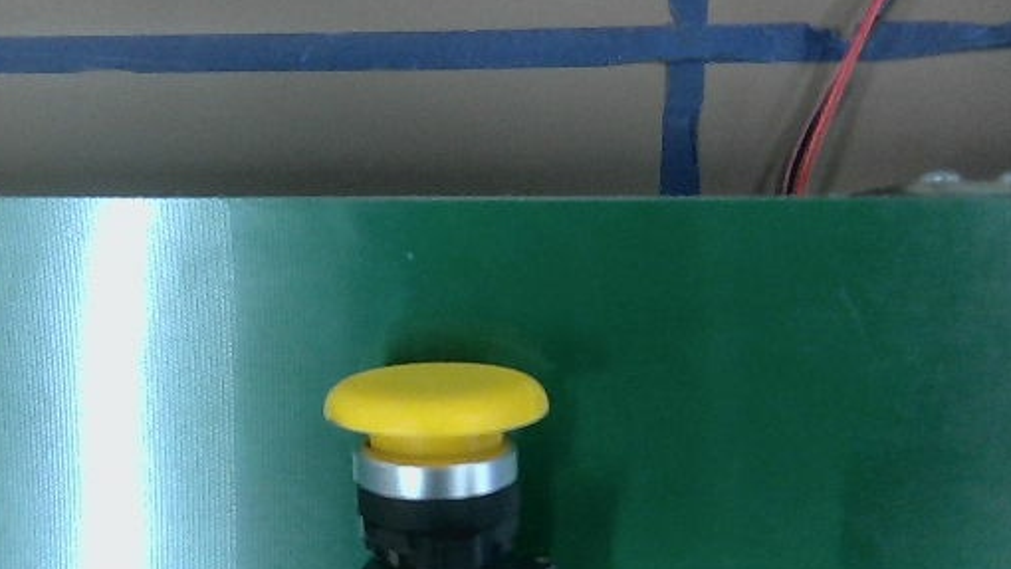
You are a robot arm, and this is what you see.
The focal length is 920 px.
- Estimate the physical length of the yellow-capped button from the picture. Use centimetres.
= 4.1
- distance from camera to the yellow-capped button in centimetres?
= 16.1
